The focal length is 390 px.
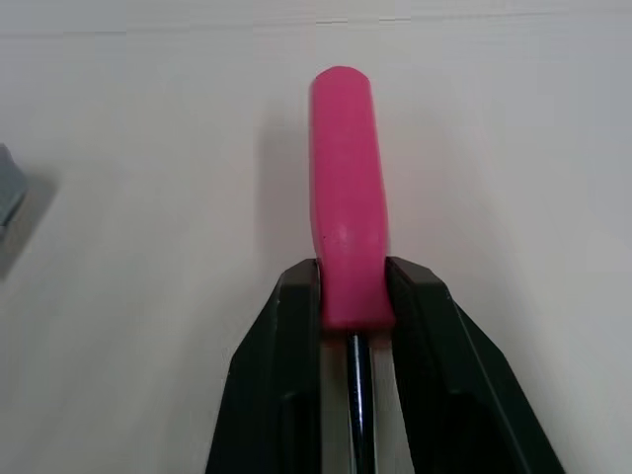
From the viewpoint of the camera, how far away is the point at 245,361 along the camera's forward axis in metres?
0.064

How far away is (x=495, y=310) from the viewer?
10.2 cm

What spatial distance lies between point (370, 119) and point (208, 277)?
0.066 m

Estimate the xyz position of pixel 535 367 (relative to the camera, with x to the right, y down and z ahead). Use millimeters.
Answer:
(53, 31, 93)

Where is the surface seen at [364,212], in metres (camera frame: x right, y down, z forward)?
(0.012, -0.006, 0.095)

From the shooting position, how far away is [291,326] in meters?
0.067

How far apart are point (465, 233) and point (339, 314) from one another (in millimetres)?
55

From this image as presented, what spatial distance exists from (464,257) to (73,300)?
0.371 ft

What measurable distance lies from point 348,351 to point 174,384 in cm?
4.5

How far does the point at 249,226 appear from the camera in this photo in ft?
0.412

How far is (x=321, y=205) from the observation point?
97 millimetres

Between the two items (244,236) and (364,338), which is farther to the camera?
(244,236)

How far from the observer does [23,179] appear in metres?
0.127

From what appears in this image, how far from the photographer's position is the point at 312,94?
4.58 inches

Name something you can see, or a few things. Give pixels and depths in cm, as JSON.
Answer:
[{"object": "pink-handled screwdriver", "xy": [347, 237], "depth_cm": 9.2}]

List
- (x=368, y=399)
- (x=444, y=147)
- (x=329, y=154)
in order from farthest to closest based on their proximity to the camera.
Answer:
(x=444, y=147) → (x=329, y=154) → (x=368, y=399)

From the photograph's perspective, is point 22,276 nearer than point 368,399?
No

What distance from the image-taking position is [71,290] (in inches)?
4.41
